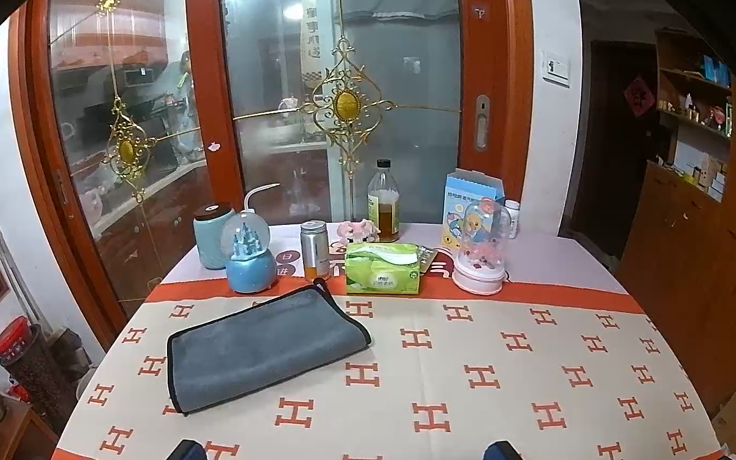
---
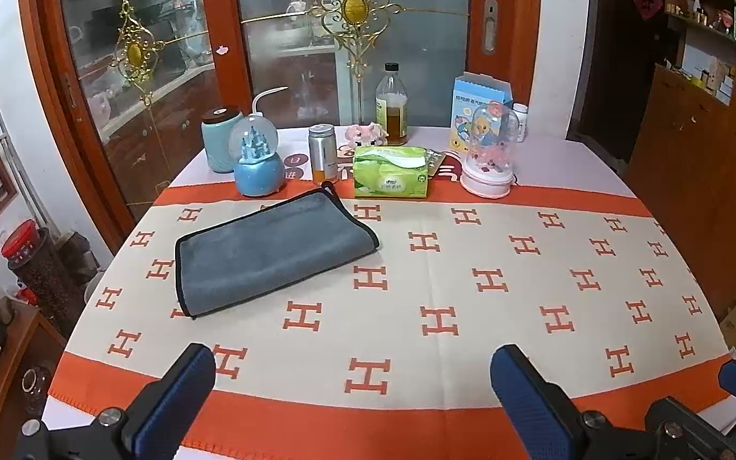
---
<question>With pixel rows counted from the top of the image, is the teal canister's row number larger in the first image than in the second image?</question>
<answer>yes</answer>
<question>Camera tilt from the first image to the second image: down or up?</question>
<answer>down</answer>
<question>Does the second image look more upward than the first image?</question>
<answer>no</answer>
